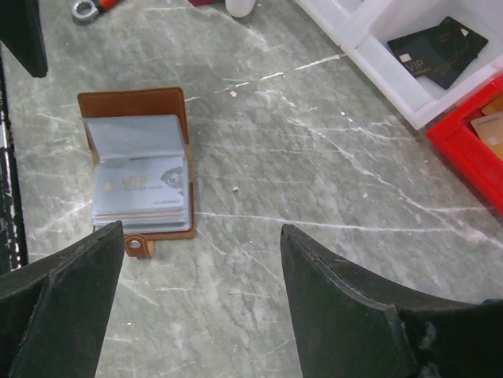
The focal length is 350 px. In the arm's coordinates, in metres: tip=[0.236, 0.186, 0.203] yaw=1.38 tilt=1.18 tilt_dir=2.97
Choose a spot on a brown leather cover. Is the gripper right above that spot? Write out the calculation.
Brown leather cover: at (152, 101)
Spot straight below the gripper: (220, 269)
Error right in the picture ≈ -0.062 m
Error up in the picture ≈ 0.150 m
Picture right, in the arm's axes = (cos(yaw), sin(yaw)) = (cos(1.38), sin(1.38)) = (0.190, 0.982)
Picture up, in the arm's axes = (-sin(yaw), cos(yaw)) = (-0.982, 0.190)
Move = error right * picture right + error up * picture up = -0.062 * (0.190, 0.982) + 0.150 * (-0.982, 0.190) = (-0.159, -0.032) m
New position = tip + move = (0.236, 0.186) + (-0.159, -0.032) = (0.077, 0.154) m
Distance to move = sqrt((-0.159)^2 + (-0.032)^2) = 0.162 m
Lined up (within 0.02 m)? 0.162 >= 0.02, so no
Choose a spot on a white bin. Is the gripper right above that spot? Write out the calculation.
White bin: at (360, 23)
Spot straight below the gripper: (220, 269)
Error right in the picture ≈ 0.145 m
Error up in the picture ≈ 0.238 m
Picture right, in the arm's axes = (cos(yaw), sin(yaw)) = (cos(1.38), sin(1.38)) = (0.190, 0.982)
Picture up, in the arm's axes = (-sin(yaw), cos(yaw)) = (-0.982, 0.190)
Move = error right * picture right + error up * picture up = 0.145 * (0.190, 0.982) + 0.238 * (-0.982, 0.190) = (-0.206, 0.188) m
New position = tip + move = (0.236, 0.186) + (-0.206, 0.188) = (0.030, 0.374) m
Distance to move = sqrt((-0.206)^2 + 0.188^2) = 0.279 m
Lined up (within 0.02 m)? 0.279 >= 0.02, so no
